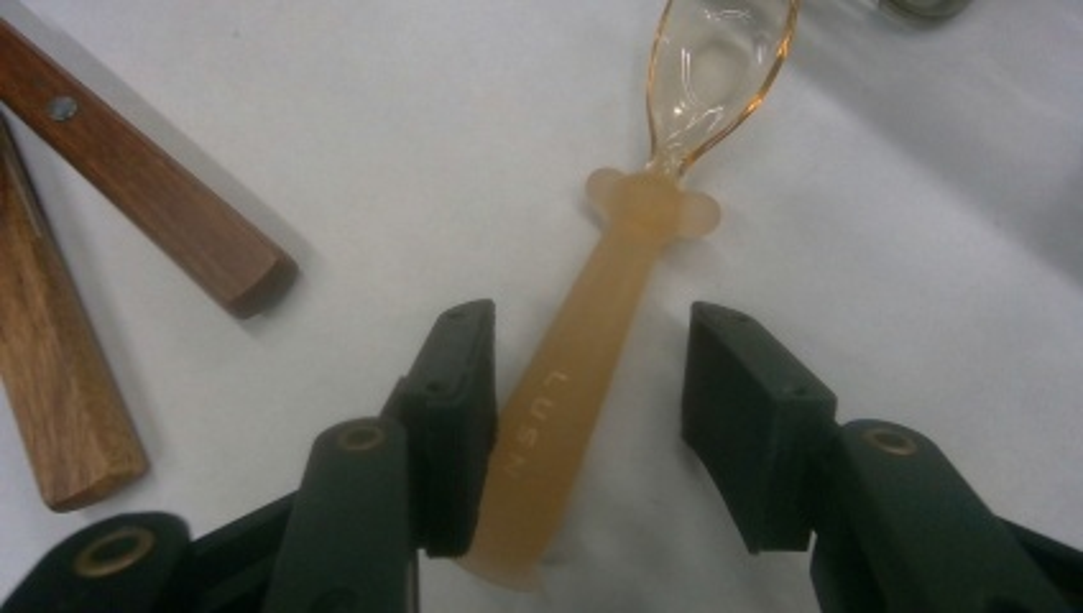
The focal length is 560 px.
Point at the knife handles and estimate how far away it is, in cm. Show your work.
Pixel: (139, 192)
Edges: (108, 195), (153, 143)
Apparent size = √((153 - 108)² + (195 - 143)²) = 69 px
Real size ≈ 1.4 cm
Depth = focal length × real size / apparent size = 560 × 1.4 / 69 = 11.4 cm
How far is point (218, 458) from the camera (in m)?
0.115
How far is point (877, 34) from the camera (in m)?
0.121
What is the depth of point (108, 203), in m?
0.129
